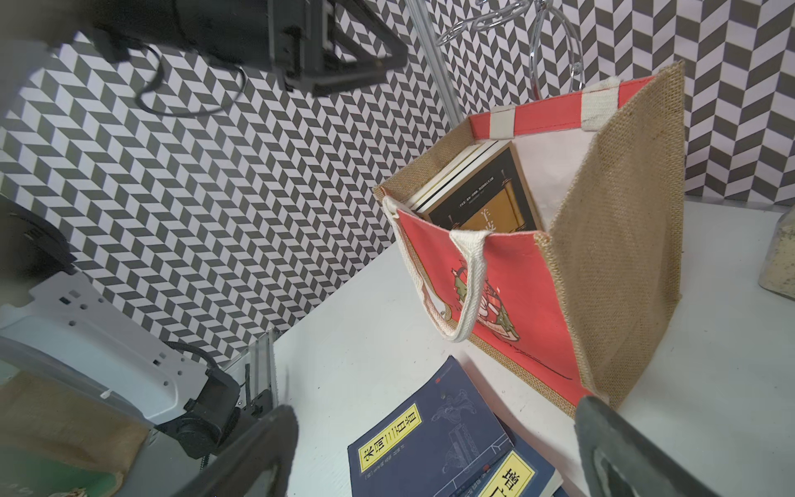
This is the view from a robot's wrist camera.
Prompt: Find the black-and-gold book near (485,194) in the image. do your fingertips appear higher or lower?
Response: Lower.

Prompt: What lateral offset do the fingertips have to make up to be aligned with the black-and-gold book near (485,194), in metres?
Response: Right by 0.087m.

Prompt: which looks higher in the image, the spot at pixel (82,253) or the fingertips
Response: The spot at pixel (82,253).

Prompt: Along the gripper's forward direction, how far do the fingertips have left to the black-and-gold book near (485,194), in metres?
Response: Roughly 0.282m.

